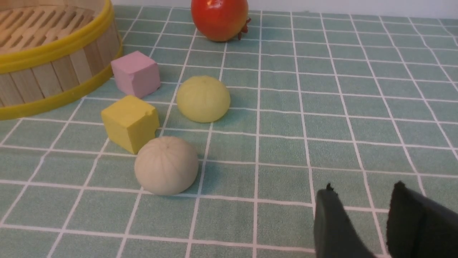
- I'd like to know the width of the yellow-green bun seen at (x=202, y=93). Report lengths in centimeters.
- Best guess: 5.5 cm.
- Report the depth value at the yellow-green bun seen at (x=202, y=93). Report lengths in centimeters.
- Estimated at 32.2 cm.
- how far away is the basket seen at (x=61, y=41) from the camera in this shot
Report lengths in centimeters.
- It's roughly 32.6 cm from the lens.
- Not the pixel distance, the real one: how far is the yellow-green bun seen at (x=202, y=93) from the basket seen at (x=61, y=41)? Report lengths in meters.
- Close to 0.150 m.
